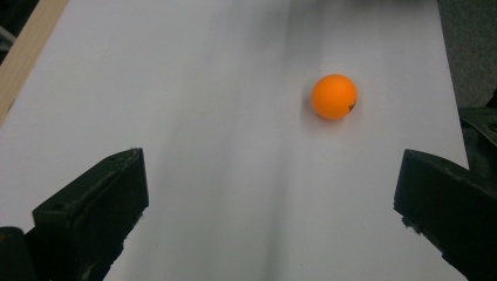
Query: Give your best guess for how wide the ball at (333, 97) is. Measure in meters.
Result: 0.04 meters
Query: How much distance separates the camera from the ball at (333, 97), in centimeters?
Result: 22 centimeters
